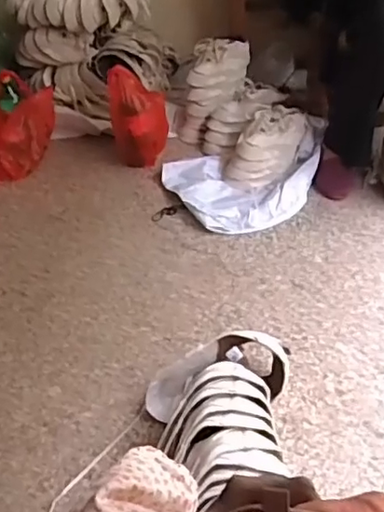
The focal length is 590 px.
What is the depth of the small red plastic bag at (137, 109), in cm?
161.3
